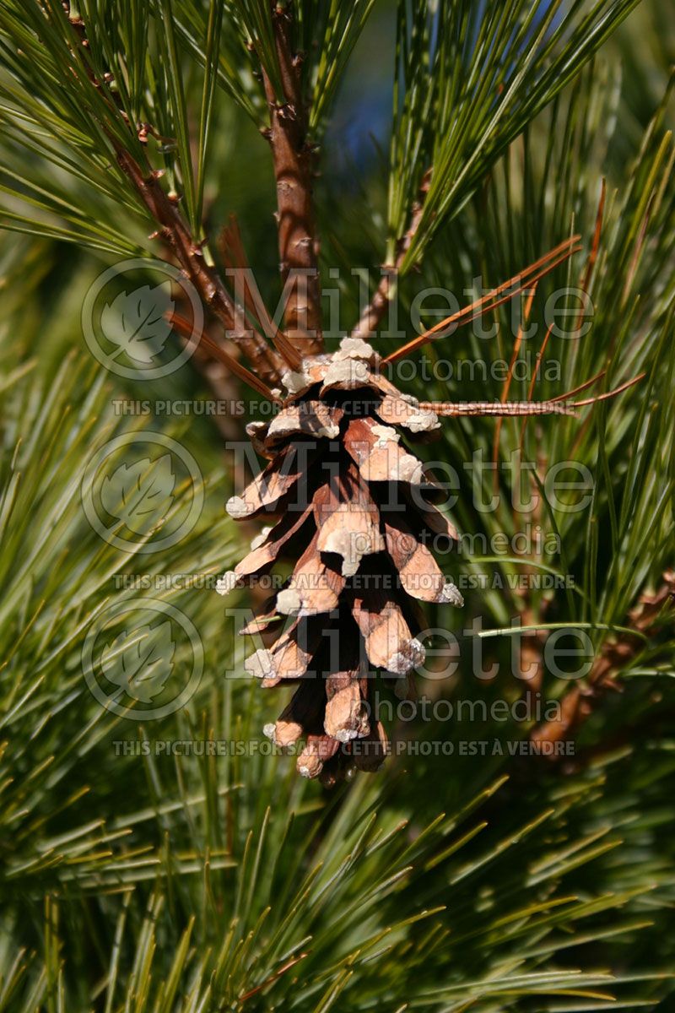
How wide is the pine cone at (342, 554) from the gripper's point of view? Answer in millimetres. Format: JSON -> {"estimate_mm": 46}
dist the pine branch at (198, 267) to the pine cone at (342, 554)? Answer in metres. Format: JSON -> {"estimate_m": 0.071}
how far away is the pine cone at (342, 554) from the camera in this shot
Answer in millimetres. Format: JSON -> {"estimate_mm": 285}
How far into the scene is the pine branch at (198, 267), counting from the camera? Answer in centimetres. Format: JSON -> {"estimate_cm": 29.4}
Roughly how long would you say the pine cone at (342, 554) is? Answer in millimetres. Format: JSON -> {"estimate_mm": 98}
